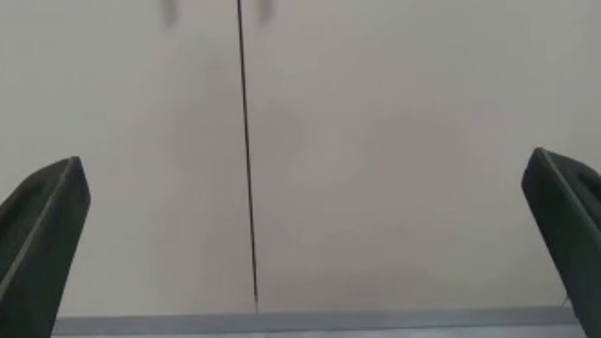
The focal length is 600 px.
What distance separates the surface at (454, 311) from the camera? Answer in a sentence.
The camera is separated from the surface at (454, 311) by 83.1 centimetres.
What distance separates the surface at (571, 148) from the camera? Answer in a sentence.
The camera is separated from the surface at (571, 148) by 62.0 centimetres.
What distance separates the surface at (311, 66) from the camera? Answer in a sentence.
The camera is separated from the surface at (311, 66) by 53.2 centimetres.
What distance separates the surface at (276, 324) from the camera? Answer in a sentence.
The camera is separated from the surface at (276, 324) by 83.4 centimetres.
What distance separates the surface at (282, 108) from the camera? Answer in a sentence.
The camera is separated from the surface at (282, 108) by 55.7 centimetres.
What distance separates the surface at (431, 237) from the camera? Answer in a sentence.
The camera is separated from the surface at (431, 237) by 68.6 centimetres.
